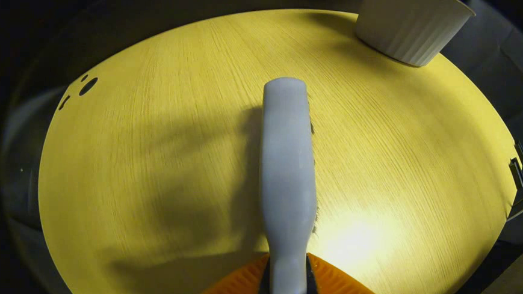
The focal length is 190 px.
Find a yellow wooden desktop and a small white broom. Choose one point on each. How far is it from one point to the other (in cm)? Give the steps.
Yellow wooden desktop: at (145, 161), depth ≈ 15.0 cm
Small white broom: at (286, 168), depth ≈ 11.9 cm
Offset across the image ≈ 13.9 cm
Depth offset = 15.0 - 11.9 = 3.1 cm
Distance = sqrt(offset across the image^2 + depth offset^2) = sqrt(13.9^2 + 3.1^2) = 14.2 cm
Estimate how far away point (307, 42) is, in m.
0.23
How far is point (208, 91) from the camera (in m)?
0.18
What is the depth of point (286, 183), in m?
0.12
